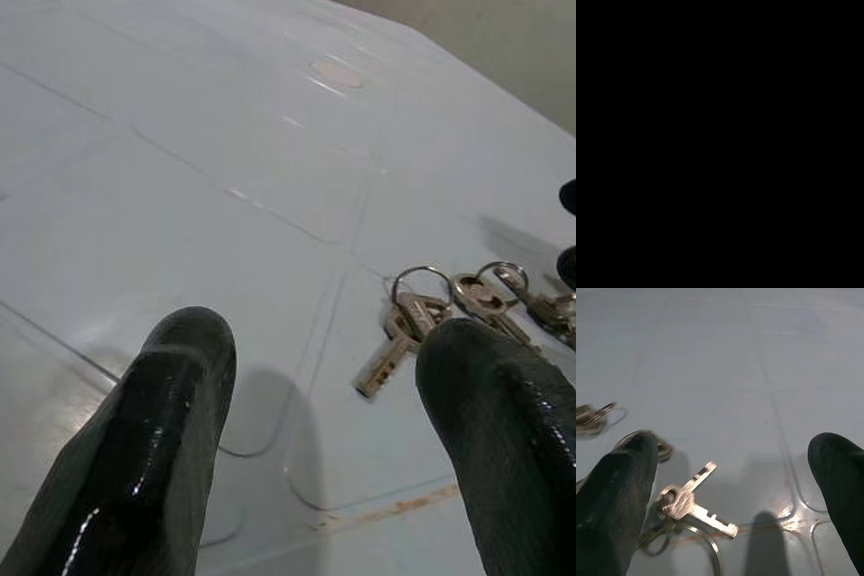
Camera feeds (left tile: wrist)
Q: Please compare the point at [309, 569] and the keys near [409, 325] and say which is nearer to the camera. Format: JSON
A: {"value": "point at [309, 569]"}
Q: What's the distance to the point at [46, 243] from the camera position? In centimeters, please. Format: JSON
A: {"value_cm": 15.6}
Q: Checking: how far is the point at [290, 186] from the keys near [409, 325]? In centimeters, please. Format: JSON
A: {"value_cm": 9.4}
